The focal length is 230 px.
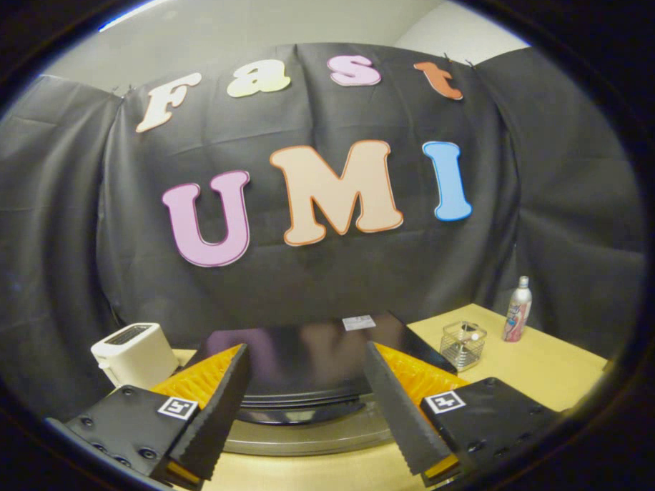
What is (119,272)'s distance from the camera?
589mm

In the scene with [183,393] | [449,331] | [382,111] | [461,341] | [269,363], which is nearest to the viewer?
[183,393]

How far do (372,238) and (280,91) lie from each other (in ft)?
2.12

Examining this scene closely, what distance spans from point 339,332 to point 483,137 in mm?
983

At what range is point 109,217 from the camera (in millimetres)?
580

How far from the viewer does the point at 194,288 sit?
2.094 ft

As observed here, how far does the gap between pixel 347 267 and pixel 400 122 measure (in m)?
0.58

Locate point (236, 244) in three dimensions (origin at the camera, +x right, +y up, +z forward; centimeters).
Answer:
(-26.3, 0.4, 64.3)

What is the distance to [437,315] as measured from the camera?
709mm

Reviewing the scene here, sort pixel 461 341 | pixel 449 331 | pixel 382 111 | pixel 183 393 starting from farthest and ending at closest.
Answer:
1. pixel 382 111
2. pixel 449 331
3. pixel 461 341
4. pixel 183 393

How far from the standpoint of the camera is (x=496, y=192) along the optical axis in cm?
70.4

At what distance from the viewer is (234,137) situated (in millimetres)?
619

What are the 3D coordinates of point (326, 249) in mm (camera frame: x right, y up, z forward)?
(-3, -14, 660)

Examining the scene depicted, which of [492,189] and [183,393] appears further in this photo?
[492,189]

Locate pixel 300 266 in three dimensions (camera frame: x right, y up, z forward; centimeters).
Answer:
(-7.6, -6.7, 65.8)

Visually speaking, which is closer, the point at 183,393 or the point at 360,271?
the point at 183,393

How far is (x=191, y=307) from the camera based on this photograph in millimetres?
639

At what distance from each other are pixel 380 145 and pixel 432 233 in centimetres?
35.1

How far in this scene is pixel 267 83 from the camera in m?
0.62

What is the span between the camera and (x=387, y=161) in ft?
2.17

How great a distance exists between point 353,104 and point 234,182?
19.24 inches

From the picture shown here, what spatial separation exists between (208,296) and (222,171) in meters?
0.45

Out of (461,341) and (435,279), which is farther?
(435,279)
